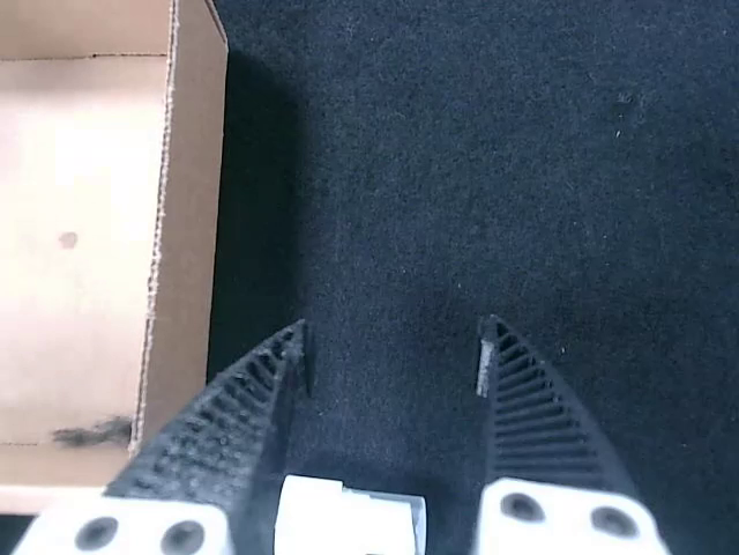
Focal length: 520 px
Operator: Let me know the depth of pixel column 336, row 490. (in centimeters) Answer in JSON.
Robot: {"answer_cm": 15.2}
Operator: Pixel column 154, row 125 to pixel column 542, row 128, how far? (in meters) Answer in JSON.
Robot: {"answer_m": 0.137}
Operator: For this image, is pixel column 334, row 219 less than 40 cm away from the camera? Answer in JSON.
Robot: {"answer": true}
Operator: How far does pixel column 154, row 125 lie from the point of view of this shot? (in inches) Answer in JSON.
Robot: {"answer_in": 7.4}
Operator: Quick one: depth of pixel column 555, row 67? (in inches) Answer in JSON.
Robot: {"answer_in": 7.4}
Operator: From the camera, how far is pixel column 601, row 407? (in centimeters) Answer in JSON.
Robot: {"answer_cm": 16.2}
